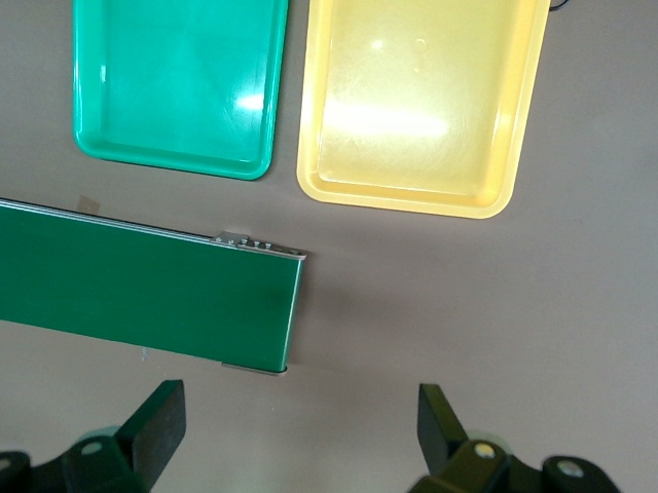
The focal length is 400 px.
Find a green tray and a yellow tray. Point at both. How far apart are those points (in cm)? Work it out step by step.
Green tray: at (177, 76), depth ≈ 49.7 cm
Yellow tray: at (418, 84), depth ≈ 48.6 cm
Gap across the image ≈ 30.2 cm
Depth gap = 49.7 − 48.6 = 1.1 cm
Straight-line distance = √(gap across the image² + depth gap²) = √(30.2² + 1.1²) = 30.2 cm
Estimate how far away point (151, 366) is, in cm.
58.9
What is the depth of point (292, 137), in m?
0.507
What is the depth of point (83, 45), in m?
0.478
